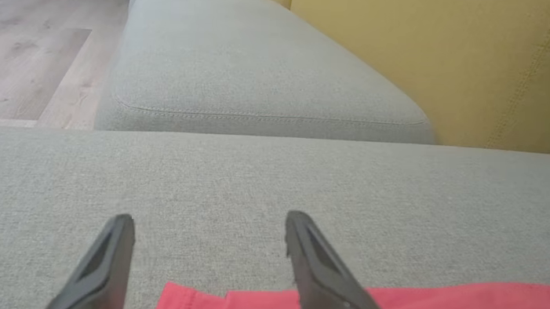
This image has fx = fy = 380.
**Question:** What's the distance to the spot at pixel (386, 52) from the camera position? In cm, please.
**Answer:** Maybe 93.1 centimetres.

**Question:** What's the distance from my viewpoint to the spot at pixel (483, 301)? In cm, please.
**Answer:** The depth is 22.1 centimetres.

**Question:** The spot at pixel (429, 137) is it farther from camera than the spot at pixel (167, 194)?
**Answer:** yes

**Question:** is the spot at pixel (525, 107) closer than 100 centimetres to the camera
**Answer:** yes

**Question:** The spot at pixel (60, 115) is how far from the camera? In cm, please.
**Answer:** It's 117.0 centimetres away.

